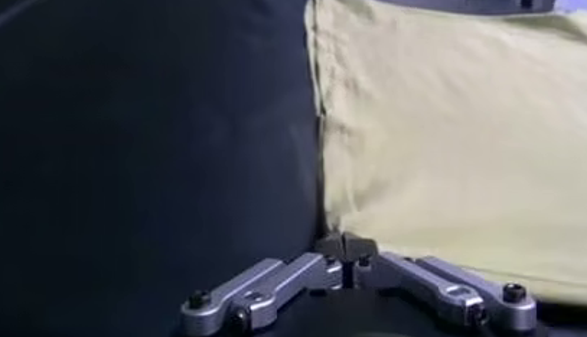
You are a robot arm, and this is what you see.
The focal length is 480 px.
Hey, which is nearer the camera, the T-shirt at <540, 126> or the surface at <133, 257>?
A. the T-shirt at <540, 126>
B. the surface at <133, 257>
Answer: B.
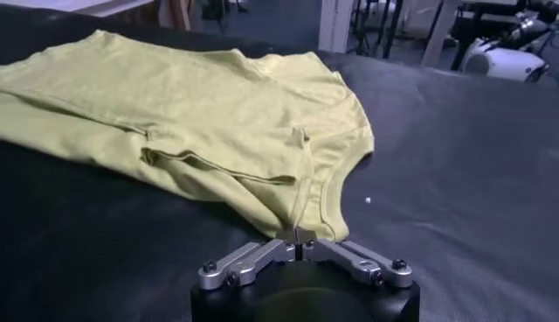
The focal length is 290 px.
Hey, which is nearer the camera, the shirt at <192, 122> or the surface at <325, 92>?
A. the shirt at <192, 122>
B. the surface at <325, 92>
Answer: A.
